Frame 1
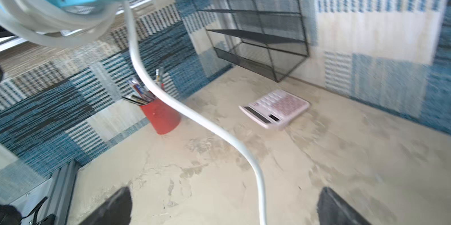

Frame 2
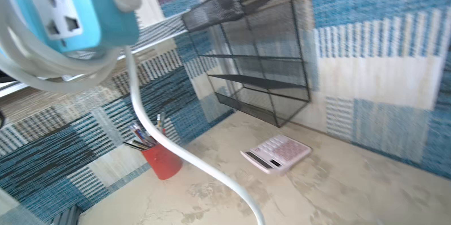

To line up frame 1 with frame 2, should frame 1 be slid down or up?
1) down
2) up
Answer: 1)
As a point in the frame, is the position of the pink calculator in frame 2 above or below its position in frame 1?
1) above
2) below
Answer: 2)
